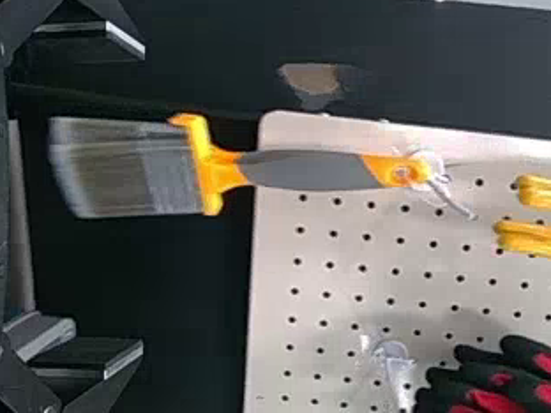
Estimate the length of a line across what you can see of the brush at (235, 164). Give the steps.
True size ≈ 21.5 cm
Edge pixels: (55, 167), (426, 162)
Size in pixels = √((426 - 55)² + (167 - 162)²) = 371 px
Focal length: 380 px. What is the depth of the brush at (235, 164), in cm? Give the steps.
Depth = focal length × true size / size in pixels = 380 × 21.5 / 371 = 22.0 cm
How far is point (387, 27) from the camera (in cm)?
33.3
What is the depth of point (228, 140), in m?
0.350
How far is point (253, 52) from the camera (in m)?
0.344
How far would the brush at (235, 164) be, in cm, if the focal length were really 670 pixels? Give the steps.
Depth = focal length × true size / size in pixels = 670 × 21.5 / 371 = 38.8 cm
